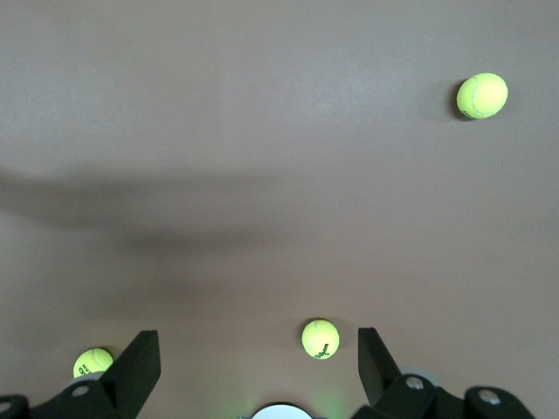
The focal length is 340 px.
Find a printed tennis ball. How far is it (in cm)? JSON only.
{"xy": [482, 95], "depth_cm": 48.7}
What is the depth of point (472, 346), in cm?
65.4
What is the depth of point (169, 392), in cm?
70.2
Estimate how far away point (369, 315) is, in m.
0.64
